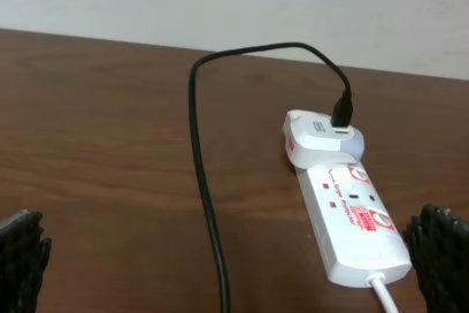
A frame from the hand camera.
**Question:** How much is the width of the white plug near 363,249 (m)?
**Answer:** 0.062m

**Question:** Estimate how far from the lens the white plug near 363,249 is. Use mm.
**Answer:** 271mm

